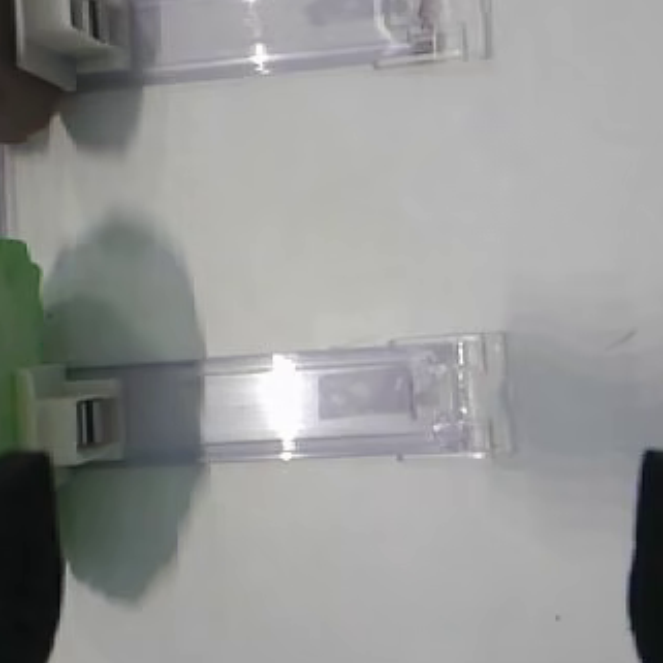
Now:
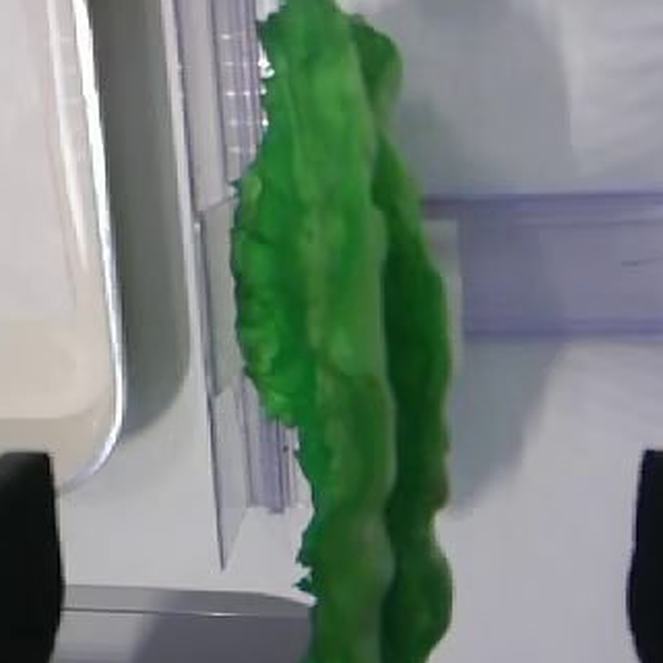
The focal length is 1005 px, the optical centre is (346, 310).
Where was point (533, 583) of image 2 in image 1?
[192, 661]
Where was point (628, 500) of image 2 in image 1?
[253, 588]
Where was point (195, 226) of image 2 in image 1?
out of view
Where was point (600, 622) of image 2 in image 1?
out of view
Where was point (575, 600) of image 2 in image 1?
out of view
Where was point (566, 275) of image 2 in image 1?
[199, 417]
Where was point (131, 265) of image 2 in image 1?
out of view
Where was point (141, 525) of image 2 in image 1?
out of view
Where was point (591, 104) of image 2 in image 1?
[207, 302]
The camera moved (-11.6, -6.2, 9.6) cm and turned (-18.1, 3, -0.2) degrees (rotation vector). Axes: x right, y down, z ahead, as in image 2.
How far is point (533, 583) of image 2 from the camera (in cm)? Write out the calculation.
Match in image 1: (192, 661)
Lens distortion: small
Corrected for the turn = (192, 661) rotated by (18.1, -3, 0.2) degrees = (147, 331)
Shift in x = 147 - 533 = -386 px
Pixels from centre = 147 - 346 = -199 px
Depth = (focal length * move right - pixels from centre * move ahead) / shift = (1005 * (-11.6) - (-199) * 9.6) / (-386) = (-11658 - (-1910.4)) / (-386) = -9747.6 / (-386) = 25.3 cm
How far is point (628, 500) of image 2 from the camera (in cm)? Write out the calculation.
Match in image 1: (253, 588)
Lens distortion: small
Corrected for the turn = (253, 588) rotated by (18.1, -3, 0.2) degrees = (203, 264)
Shift in x = 203 - 628 = -425 px
Pixels from centre = 203 - 346 = -143 px
Depth = (focal length * move right - pixels from centre * move ahead) / shift = (1005 * (-11.6) - (-143) * 9.6) / (-425) = (-11658 - (-1372.8)) / (-425) = -10285.2 / (-425) = 24.2 cm
